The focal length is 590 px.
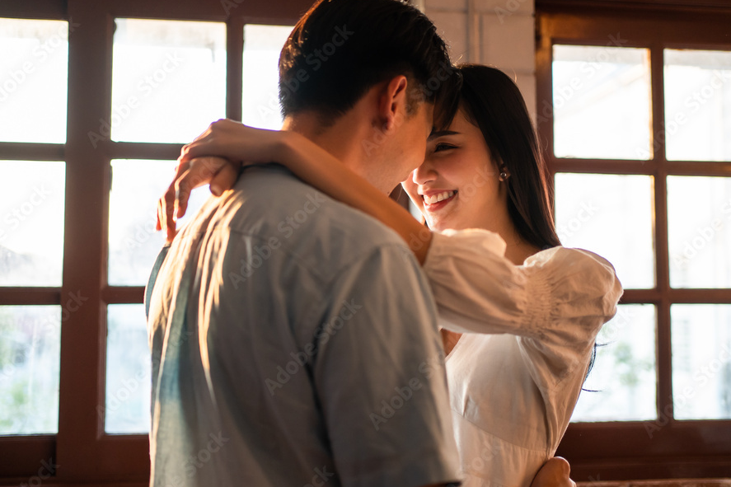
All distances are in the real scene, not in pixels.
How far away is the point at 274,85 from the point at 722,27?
1671 millimetres

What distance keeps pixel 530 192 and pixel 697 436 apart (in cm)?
135

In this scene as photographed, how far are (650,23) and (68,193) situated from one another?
6.87 ft

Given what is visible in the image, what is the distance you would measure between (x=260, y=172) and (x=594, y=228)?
1.68m

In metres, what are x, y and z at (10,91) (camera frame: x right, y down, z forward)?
(-1.14, -0.49, 1.85)

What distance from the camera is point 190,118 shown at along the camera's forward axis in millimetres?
1930

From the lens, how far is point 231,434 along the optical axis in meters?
0.66

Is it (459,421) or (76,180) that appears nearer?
(459,421)

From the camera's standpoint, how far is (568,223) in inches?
83.1

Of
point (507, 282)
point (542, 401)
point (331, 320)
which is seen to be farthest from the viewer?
point (542, 401)

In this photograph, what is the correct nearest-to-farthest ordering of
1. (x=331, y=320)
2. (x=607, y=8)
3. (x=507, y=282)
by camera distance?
1. (x=331, y=320)
2. (x=507, y=282)
3. (x=607, y=8)

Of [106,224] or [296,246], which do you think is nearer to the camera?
[296,246]

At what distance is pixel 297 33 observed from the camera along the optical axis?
2.89 ft

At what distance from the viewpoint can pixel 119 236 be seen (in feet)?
6.09

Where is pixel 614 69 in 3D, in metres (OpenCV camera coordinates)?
(0.91, -0.64, 2.17)

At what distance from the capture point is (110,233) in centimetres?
185

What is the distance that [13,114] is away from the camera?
1843 millimetres

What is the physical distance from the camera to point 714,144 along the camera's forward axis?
2.23m

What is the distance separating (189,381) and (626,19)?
2.09 meters

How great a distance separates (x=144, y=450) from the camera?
5.94ft

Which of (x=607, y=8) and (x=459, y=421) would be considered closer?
(x=459, y=421)

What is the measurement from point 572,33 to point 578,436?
141cm

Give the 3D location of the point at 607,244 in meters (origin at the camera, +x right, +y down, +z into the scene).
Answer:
(0.88, 0.00, 2.15)
